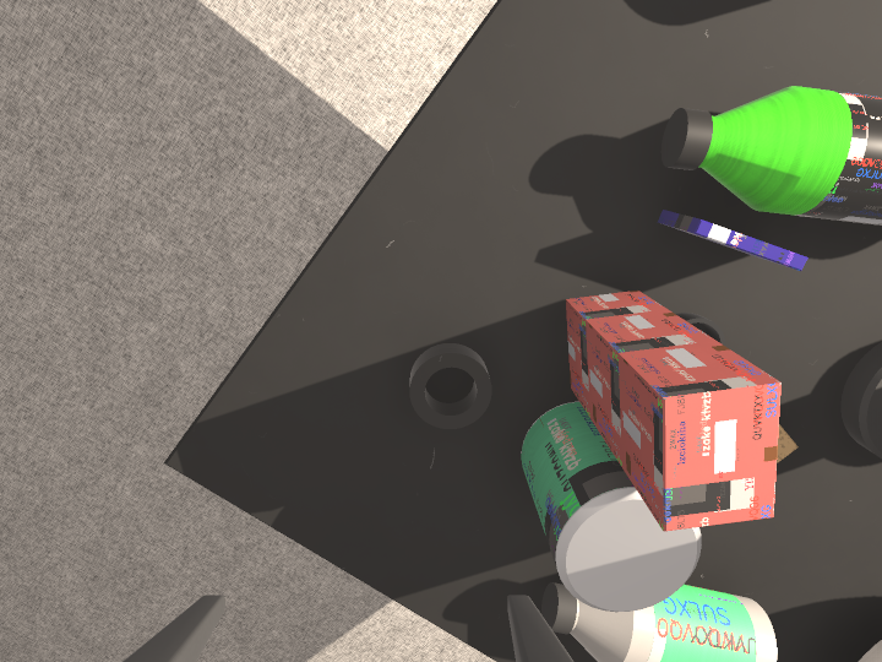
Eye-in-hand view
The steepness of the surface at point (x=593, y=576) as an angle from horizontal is 0 deg.
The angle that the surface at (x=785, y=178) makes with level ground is 39 deg.
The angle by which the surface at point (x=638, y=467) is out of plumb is 0 deg.
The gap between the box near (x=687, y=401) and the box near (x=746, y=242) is 1.6 inches.
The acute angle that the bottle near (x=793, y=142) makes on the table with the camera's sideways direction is 6 deg.
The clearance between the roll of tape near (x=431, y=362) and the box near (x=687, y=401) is 2.1 inches.
